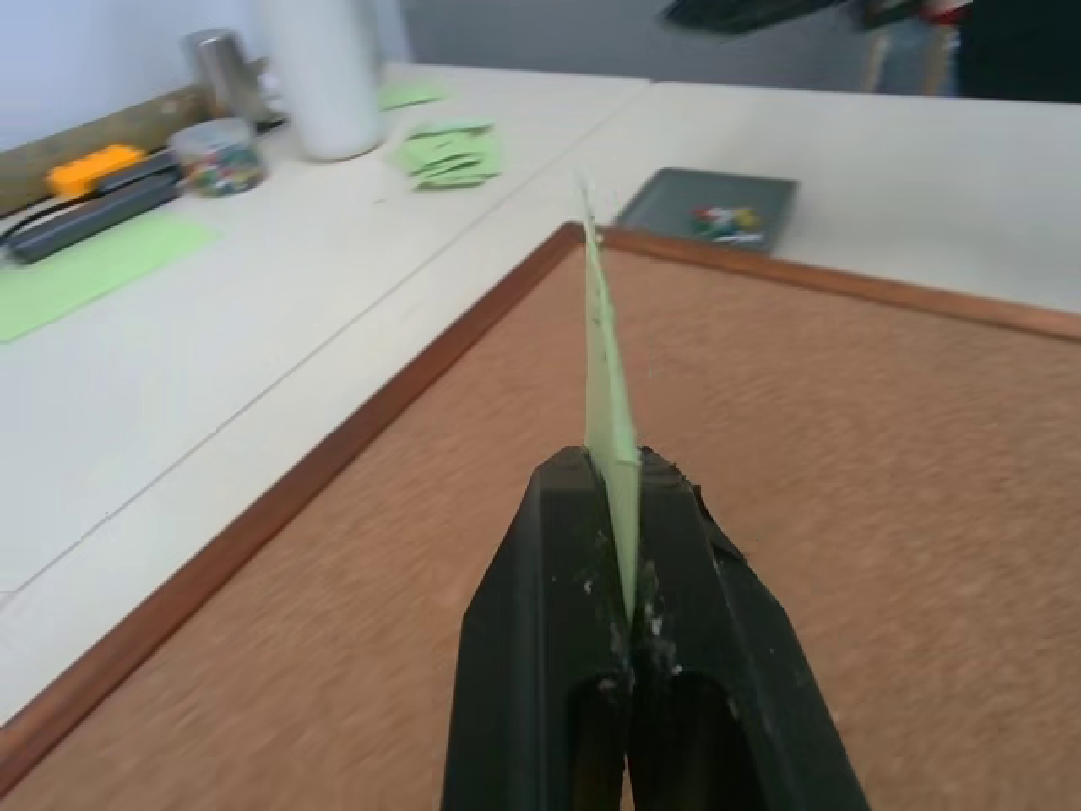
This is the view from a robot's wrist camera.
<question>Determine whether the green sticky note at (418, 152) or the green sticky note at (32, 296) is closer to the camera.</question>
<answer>The green sticky note at (32, 296).</answer>
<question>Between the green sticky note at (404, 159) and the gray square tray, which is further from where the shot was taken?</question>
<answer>The green sticky note.</answer>
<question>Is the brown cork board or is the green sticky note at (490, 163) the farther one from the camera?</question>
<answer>The green sticky note.</answer>
